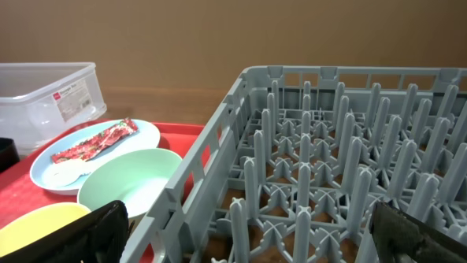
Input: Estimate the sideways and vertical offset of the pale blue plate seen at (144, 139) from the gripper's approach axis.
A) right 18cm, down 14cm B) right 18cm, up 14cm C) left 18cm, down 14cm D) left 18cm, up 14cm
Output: C
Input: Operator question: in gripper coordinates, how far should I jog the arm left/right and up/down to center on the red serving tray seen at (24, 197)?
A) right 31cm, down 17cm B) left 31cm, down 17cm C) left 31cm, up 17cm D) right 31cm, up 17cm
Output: B
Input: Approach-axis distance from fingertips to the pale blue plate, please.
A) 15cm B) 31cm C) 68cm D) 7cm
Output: B
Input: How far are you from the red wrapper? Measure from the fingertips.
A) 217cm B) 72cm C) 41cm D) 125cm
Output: C
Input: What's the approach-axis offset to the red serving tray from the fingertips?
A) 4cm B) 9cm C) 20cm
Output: C
